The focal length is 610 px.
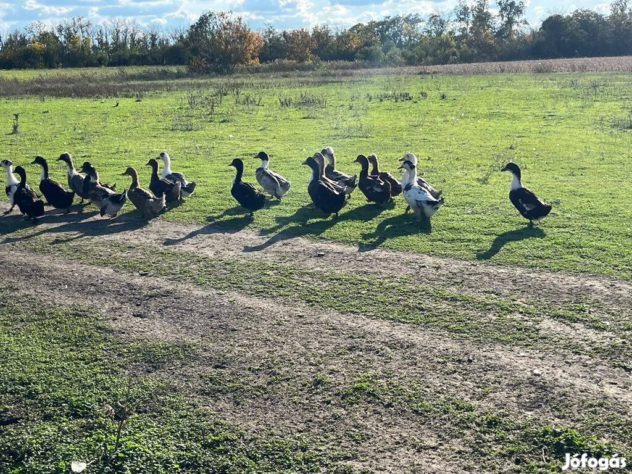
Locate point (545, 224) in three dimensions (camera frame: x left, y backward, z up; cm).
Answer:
(-400, -1064, 22)

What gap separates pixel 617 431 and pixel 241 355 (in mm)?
3665

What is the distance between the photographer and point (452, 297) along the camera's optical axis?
783cm

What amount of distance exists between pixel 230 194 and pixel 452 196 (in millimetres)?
4782

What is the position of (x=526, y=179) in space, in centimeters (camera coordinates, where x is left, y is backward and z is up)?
(-483, -1407, 133)

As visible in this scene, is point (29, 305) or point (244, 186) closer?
point (29, 305)

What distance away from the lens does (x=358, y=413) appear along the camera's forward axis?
5578 mm

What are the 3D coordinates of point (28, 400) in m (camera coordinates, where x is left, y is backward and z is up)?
(2.73, -5.82, -1.56)

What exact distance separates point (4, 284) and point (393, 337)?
5601 millimetres

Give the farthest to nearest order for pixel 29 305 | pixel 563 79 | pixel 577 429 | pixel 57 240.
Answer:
pixel 563 79
pixel 57 240
pixel 29 305
pixel 577 429

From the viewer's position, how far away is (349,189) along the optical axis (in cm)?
1277

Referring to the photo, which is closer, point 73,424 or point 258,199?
point 73,424

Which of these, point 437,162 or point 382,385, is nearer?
point 382,385

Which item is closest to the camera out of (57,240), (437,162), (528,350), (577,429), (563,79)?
(577,429)

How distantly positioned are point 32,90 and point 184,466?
41.3 meters

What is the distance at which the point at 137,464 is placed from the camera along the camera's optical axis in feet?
16.4

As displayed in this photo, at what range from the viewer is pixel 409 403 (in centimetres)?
567

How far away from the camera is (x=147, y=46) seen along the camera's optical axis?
77.9 m

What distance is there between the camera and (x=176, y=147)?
19.8 m

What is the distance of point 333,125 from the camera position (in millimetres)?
23359

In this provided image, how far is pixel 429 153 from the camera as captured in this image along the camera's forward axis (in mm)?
17531

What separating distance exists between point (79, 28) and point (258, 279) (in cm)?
8128

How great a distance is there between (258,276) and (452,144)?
11.8 meters
